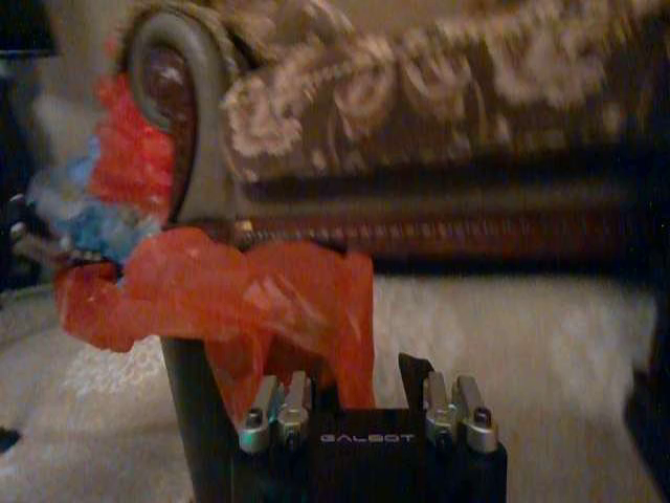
I want to know how far pixel [609, 313] is from pixel [147, 145]. Report lengths in centimeters.

About 140.0 centimeters apart.

Measure how far pixel [288, 128] and pixel [552, 444] are from each other. Report lengths in centimeters.

Looks like 68.8 centimeters.

I'd like to know the distance between pixel [225, 135] and pixel [474, 22]. Report lengths in centimeters.

Estimated: 60.3 centimeters.

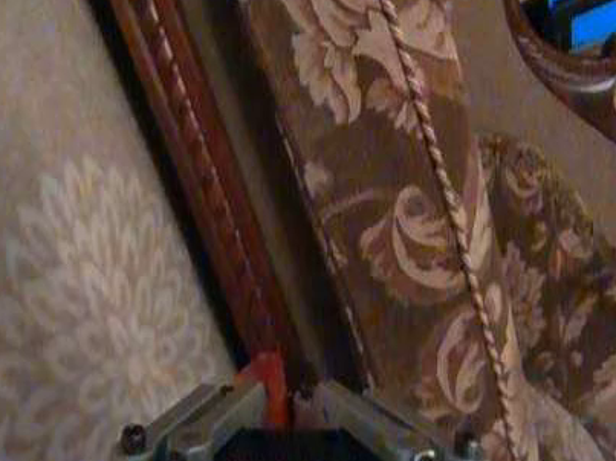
I want to know how far pixel [392, 14] is from pixel [278, 298]. Report lengths in centimeters.

About 37.7 centimeters apart.

Measure how far pixel [103, 303] and pixel [184, 380] are from each other. Report lengths in centimeters.

Looks like 19.0 centimeters.

I'd like to know the distance between pixel [444, 379] and pixel [367, 251]. Report lengths in centimeters.

Estimated: 19.0 centimeters.

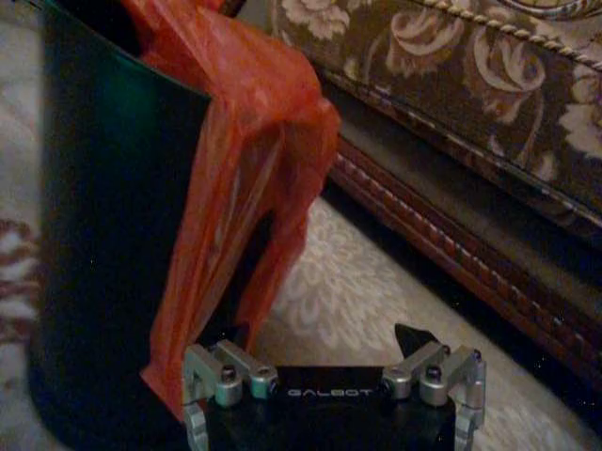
I want to know how far pixel [123, 159] is from pixel [20, 406]. Report lengths in centimeters.

About 21.4 centimeters apart.

Measure how far pixel [406, 32] and pixel [557, 127] are from each other. Report lengths in centimeters.

Looks like 29.6 centimeters.

I'd like to know the distance between pixel [26, 129] and pixel [349, 110]. Report lengths in centimeters.

Estimated: 67.0 centimeters.

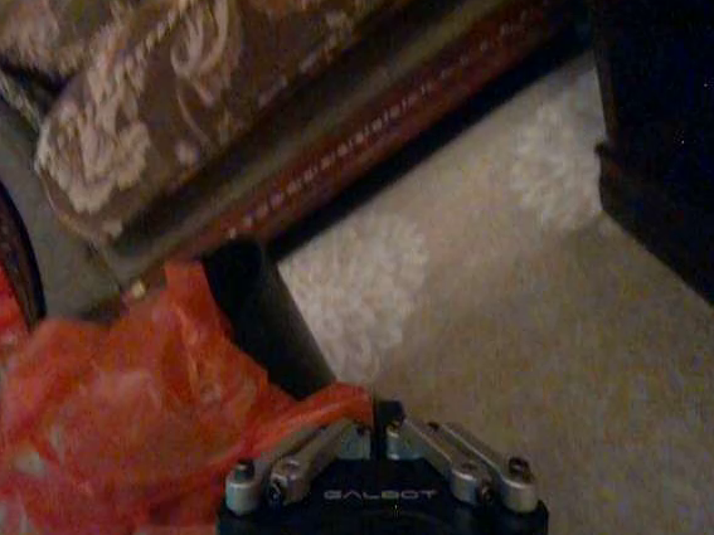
I want to know how far pixel [66, 292] is from pixel [135, 242]. Report lengths in centimeters.

About 18.4 centimeters apart.

Measure how far pixel [320, 120] and pixel [200, 87] are from each other. Report lengths in centimeters.

Looks like 22.9 centimeters.

I'd like to know the distance between pixel [671, 394] and pixel [576, 47]. Report lengths in centimeters.

Estimated: 69.3 centimeters.

